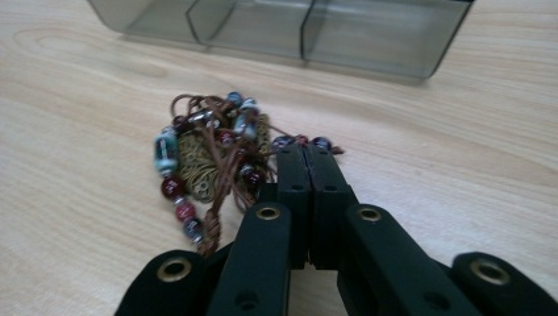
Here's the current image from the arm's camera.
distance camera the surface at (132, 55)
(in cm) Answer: 16.9 centimeters.
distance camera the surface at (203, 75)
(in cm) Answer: 15.5 centimeters.
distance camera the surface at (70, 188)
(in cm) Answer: 12.2 centimeters.
